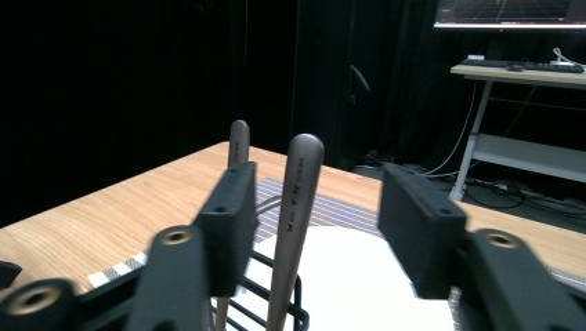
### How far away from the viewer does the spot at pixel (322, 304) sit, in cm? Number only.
29

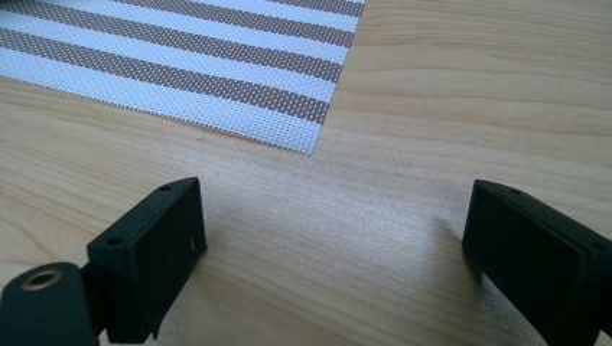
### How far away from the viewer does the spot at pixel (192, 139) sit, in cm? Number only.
12

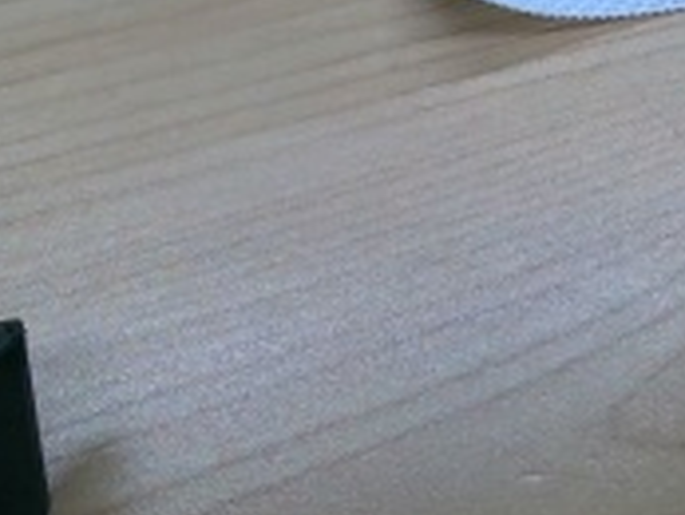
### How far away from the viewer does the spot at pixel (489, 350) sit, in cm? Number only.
10

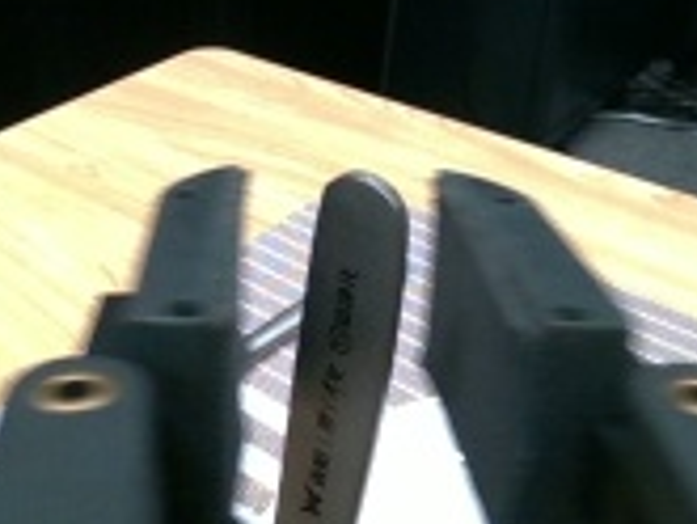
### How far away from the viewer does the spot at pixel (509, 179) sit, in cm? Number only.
50

